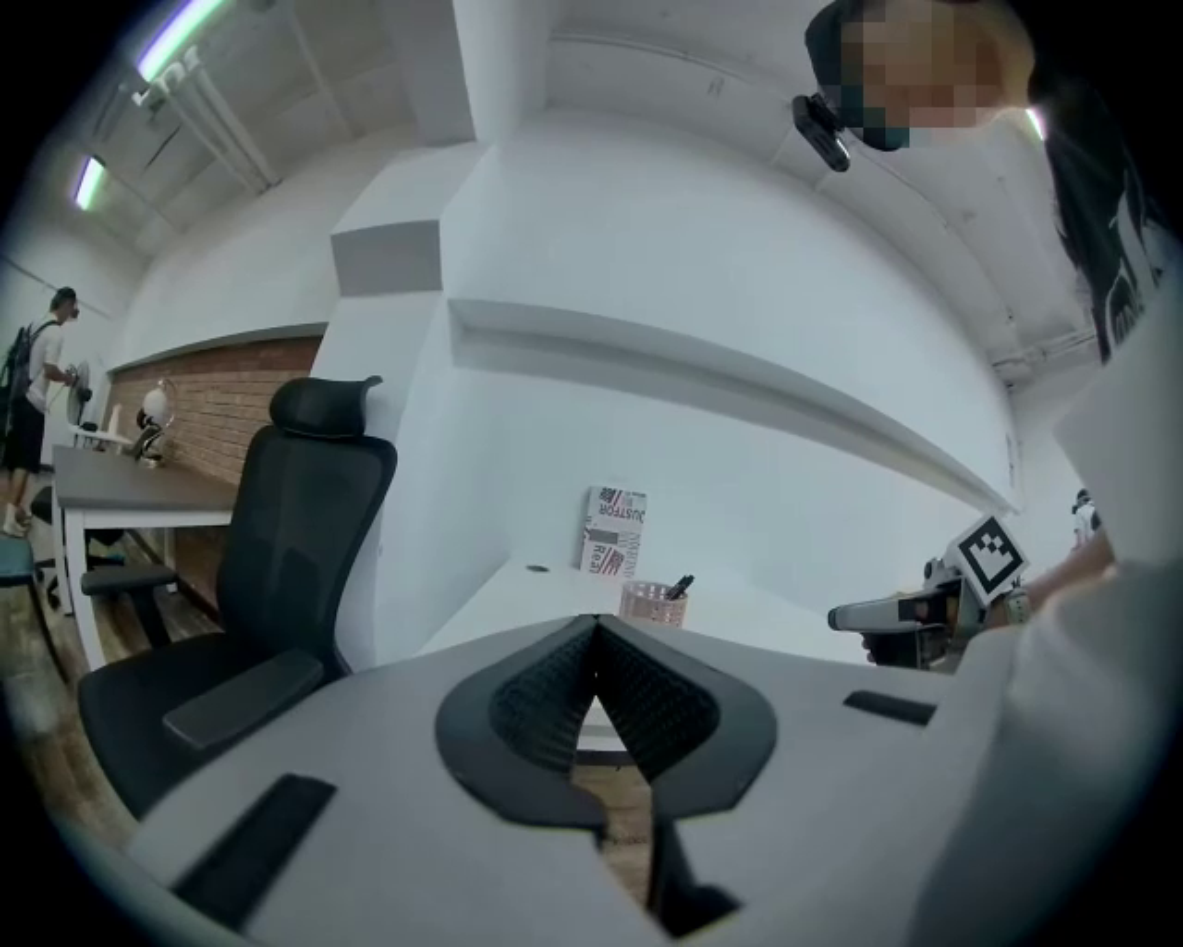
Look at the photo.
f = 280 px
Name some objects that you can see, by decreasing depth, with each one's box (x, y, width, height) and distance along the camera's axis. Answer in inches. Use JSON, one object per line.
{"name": "white printed box", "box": [580, 486, 67, 93], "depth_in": 32.2}
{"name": "mesh pen holder", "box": [619, 581, 69, 48], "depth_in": 13.1}

